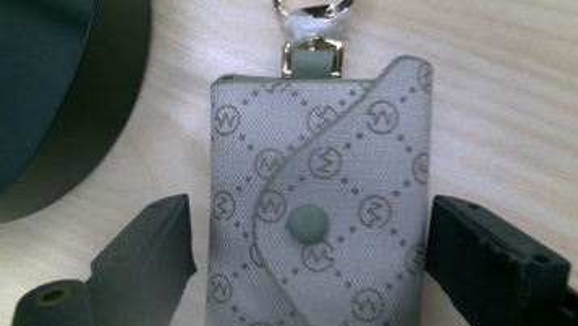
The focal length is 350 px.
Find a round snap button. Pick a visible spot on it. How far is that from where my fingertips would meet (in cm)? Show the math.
Where the fingertips would meet: pixel (305, 214), depth ≈ 11.2 cm
Round snap button: pixel (308, 223), depth ≈ 9.0 cm
Forward = object depth − fingertip depth = 9.0 − 11.2 = -2.2 cm
Right of the fingertips ≈ -0.1 cm
Down from the fingertips ≈ 0.1 cm
Total distance = √(forward² + right² + down²) = √((-2.2)² + (-0.1)² + 0.1²) = 2.2 cm
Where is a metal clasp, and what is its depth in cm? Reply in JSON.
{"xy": [311, 17], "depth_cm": 10.6}
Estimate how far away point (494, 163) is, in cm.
11.1
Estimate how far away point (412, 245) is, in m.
0.092
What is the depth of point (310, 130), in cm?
9.4
